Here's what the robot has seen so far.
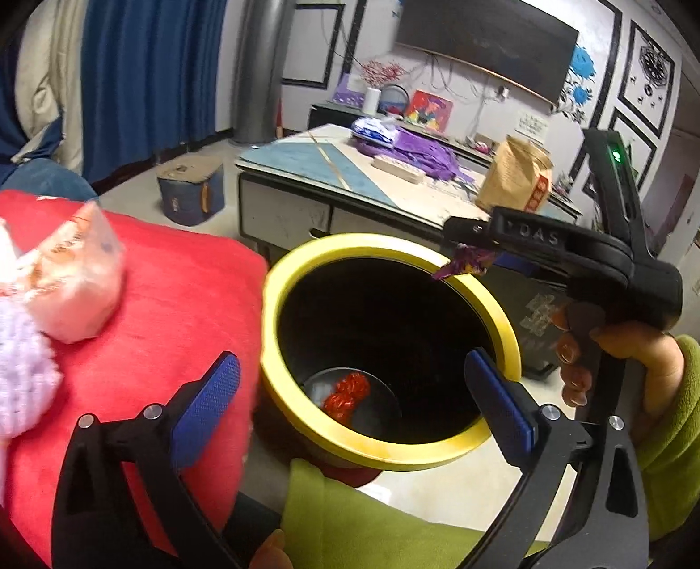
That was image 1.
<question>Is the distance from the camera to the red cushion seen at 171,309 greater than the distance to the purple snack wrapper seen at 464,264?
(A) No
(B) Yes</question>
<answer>A</answer>
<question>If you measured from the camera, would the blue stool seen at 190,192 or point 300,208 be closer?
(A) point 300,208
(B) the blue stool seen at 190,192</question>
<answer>A</answer>
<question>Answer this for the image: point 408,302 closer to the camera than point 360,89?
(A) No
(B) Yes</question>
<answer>B</answer>
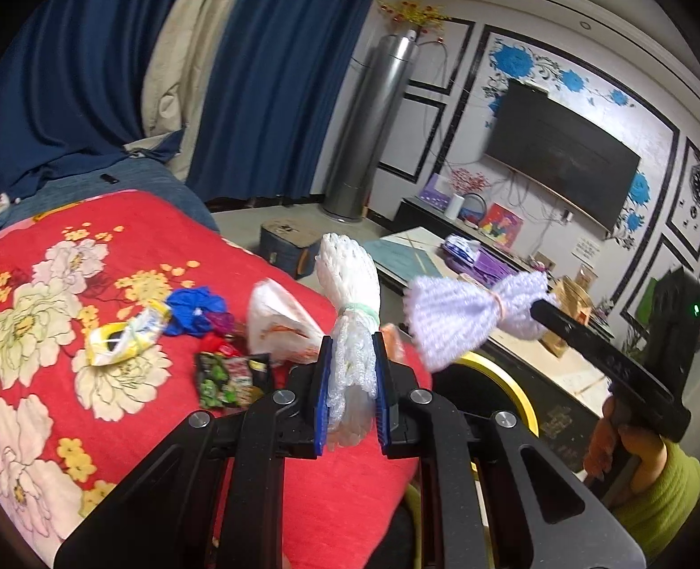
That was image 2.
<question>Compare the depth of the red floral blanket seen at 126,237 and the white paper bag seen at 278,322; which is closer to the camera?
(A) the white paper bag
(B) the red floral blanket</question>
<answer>A</answer>
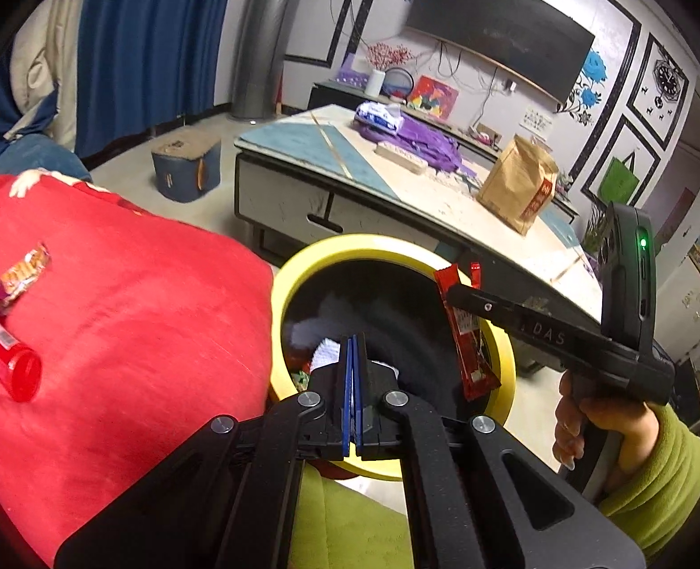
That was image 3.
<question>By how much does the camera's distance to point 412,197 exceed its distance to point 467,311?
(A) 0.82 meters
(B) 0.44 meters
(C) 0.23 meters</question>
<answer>B</answer>
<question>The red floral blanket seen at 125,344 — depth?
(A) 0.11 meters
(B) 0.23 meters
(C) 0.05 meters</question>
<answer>A</answer>
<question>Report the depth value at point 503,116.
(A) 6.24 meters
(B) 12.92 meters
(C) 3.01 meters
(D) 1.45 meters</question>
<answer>D</answer>
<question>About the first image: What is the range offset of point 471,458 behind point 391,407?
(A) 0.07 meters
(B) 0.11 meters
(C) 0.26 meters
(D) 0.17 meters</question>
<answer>D</answer>
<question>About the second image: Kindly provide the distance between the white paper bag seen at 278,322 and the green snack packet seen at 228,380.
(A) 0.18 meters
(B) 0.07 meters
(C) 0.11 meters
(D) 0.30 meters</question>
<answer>B</answer>
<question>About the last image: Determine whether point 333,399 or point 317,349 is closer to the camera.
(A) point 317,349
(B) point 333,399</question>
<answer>B</answer>
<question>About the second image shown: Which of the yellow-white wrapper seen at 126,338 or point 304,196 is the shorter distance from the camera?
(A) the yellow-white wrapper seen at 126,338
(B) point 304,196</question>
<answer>A</answer>
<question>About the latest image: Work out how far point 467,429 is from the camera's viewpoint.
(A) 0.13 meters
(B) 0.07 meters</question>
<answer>B</answer>
